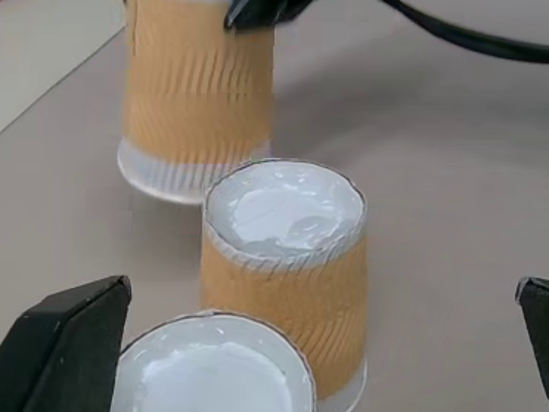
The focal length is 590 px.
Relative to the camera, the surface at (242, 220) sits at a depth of 18.6 centimetres.
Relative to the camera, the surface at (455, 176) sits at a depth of 34.1 centimetres.
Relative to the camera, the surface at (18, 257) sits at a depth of 29.5 centimetres.
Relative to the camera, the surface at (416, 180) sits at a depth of 33.9 centimetres.
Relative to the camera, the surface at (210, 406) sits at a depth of 13.2 centimetres.
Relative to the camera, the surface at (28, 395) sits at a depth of 6.2 centimetres.
